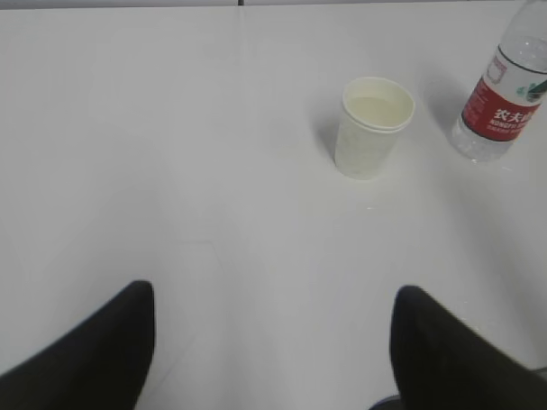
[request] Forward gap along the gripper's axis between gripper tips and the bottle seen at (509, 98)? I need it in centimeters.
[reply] around 33.0 cm
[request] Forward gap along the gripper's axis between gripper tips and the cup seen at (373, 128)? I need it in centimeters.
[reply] around 30.0 cm
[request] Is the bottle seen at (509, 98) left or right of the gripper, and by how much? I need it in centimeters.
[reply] 22.3 cm right
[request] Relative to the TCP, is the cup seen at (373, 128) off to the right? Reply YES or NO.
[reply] YES
